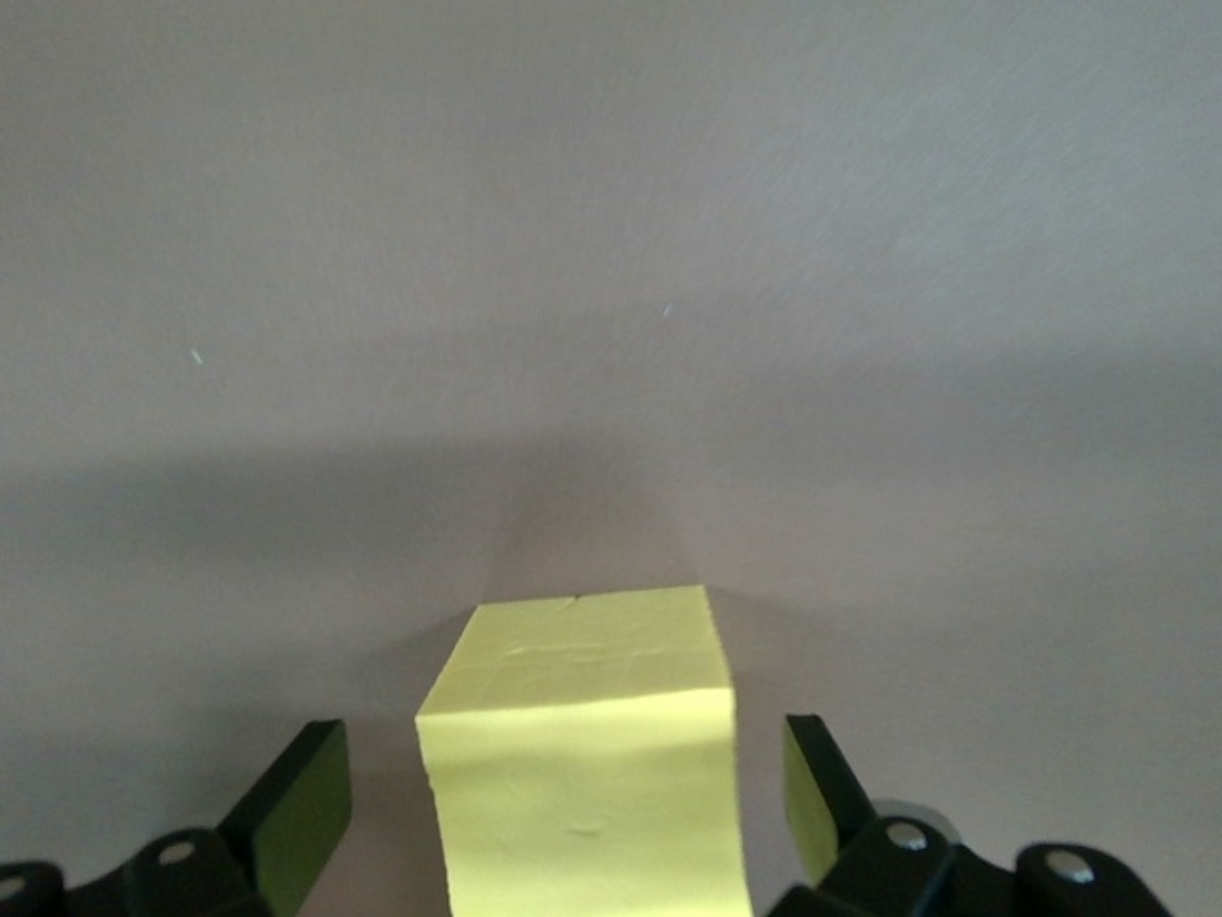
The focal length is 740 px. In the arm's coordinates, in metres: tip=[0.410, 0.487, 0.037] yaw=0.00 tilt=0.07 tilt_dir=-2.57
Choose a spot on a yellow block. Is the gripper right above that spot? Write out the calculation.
Yellow block: at (583, 776)
Where the gripper would land: (567, 730)
Error right in the image ≈ 0.007 m
Error up in the image ≈ 0.009 m (as if seen from straight overhead; perspective puts the point's pixel below the landing spot)
Image right, in the arm's axes = (cos(yaw), sin(yaw)) = (cos(0.00), sin(0.00)) = (1.000, 0.000)
Image up, in the arm's axes = (-sin(yaw), cos(yaw)) = (0.000, 1.000)
Move = error right × image right + error up × image up = 0.007 × (1.000, 0.000) + 0.009 × (0.000, 1.000) = (0.007, 0.009) m
New position = tip + move = (0.410, 0.487) + (0.007, 0.009) = (0.417, 0.496) m
Length of the move = √(0.007² + 0.009²) = 0.011 m
Lined up (within 0.02 m)? 0.011 < 0.02, so yes
